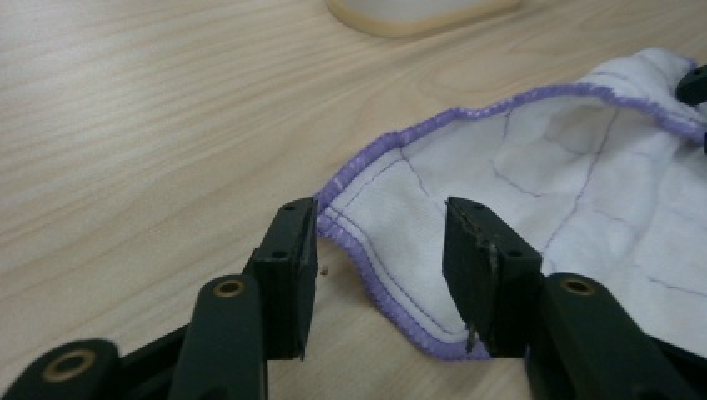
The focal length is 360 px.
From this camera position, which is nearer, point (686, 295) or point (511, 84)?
point (686, 295)

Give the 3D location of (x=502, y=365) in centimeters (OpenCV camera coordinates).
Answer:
(4.6, 5.1, 11.2)

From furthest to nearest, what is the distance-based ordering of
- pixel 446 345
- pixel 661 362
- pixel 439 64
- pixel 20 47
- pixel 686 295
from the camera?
pixel 439 64 → pixel 20 47 → pixel 686 295 → pixel 446 345 → pixel 661 362

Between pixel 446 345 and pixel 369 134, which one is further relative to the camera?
pixel 369 134

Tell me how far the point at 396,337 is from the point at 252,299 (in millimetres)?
69

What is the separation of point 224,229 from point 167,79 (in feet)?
0.282

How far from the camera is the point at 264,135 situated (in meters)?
0.158

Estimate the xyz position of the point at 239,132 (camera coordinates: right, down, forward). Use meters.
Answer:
(-0.050, -0.029, 0.157)

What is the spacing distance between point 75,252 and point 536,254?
0.440 ft

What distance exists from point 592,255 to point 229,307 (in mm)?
137

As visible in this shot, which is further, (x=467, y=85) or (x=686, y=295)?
(x=467, y=85)

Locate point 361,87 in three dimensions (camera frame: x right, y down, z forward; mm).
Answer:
(4, -59, 188)

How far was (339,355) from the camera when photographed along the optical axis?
0.372 feet

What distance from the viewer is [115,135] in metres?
0.144

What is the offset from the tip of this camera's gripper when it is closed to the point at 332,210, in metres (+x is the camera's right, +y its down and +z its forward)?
(-0.016, -0.004, 0.003)

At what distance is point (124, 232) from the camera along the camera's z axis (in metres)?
0.123

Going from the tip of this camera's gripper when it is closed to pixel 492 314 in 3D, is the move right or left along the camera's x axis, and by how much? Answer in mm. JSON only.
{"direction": "right", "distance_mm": 18}

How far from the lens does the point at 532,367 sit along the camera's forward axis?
0.223 feet

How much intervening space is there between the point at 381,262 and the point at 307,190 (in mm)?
49

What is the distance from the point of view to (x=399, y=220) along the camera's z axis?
12.1 centimetres

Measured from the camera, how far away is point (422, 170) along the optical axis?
143 mm

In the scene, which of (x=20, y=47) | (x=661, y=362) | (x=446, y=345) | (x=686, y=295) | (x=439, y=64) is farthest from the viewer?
(x=439, y=64)

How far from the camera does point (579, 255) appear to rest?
5.41 inches

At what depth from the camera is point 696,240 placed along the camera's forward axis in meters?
0.160

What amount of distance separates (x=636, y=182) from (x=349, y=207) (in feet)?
0.472

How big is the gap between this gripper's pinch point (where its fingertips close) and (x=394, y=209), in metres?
0.011

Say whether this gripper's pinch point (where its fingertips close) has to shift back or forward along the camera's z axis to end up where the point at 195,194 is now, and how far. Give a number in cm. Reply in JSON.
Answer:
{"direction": "forward", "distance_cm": 2.3}
